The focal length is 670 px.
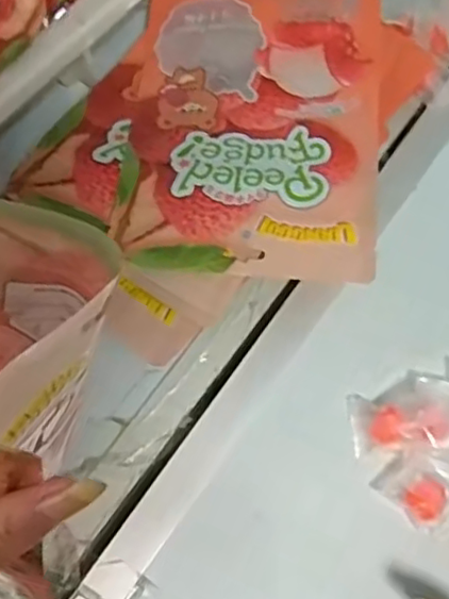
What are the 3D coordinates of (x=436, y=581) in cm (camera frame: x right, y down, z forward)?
(11.6, 15.4, 36.1)

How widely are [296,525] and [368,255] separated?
0.521ft

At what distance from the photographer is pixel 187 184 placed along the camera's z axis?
411mm

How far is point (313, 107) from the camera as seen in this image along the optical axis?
43.9cm

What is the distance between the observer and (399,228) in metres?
0.428

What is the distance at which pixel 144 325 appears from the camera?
41.4cm

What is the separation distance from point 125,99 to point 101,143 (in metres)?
0.041

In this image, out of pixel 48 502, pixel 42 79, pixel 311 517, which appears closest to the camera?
pixel 48 502

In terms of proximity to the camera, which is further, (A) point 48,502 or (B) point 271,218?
(B) point 271,218

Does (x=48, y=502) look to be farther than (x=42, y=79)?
No

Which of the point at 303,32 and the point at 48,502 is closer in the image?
the point at 48,502

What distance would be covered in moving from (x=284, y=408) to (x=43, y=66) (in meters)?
0.249

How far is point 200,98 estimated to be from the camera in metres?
0.450

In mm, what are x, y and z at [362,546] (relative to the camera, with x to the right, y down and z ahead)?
(76, 136, 366)

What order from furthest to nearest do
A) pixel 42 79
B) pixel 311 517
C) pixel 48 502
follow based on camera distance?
pixel 42 79, pixel 311 517, pixel 48 502

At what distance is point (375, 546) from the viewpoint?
1.200 feet

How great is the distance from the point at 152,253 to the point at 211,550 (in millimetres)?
172

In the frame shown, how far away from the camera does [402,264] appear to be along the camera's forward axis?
421 mm

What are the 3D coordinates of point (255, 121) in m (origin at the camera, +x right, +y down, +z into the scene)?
(0.020, -0.115, 0.439)

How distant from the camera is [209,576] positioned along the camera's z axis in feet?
1.211

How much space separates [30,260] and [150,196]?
0.162 metres

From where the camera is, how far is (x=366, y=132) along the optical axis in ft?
1.391

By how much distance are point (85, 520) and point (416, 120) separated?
33.1 cm
